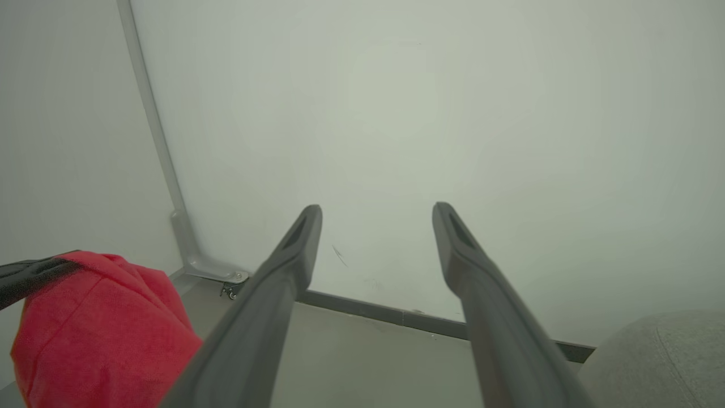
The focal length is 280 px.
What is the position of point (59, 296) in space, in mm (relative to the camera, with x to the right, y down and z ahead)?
(-195, 46, 173)

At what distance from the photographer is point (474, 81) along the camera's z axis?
46.2cm

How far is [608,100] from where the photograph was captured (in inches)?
16.06

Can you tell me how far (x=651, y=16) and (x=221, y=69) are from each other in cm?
75.3

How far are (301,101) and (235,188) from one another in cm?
30.8

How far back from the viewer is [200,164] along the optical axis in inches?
29.62

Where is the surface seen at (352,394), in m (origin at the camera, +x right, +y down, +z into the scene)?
(-0.021, 0.349, 0.576)

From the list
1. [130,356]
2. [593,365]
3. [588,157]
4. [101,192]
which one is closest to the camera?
[130,356]

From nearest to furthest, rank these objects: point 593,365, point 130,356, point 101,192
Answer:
point 130,356 → point 593,365 → point 101,192

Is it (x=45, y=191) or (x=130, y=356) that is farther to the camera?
(x=45, y=191)

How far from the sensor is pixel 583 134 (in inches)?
17.23

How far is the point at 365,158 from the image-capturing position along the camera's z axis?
584 mm

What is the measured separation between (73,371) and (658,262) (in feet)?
2.502

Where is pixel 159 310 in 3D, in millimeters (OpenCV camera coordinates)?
(-160, 68, 218)

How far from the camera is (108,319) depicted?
0.607ft

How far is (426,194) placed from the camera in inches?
22.41

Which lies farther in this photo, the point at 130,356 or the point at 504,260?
the point at 504,260

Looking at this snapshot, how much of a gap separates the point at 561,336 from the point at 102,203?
1.070 meters

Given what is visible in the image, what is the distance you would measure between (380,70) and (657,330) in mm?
527

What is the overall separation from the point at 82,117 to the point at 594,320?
115.2 centimetres

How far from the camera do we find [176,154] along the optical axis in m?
0.767

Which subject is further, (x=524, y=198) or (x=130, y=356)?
(x=524, y=198)

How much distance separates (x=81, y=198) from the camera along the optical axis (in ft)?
1.944
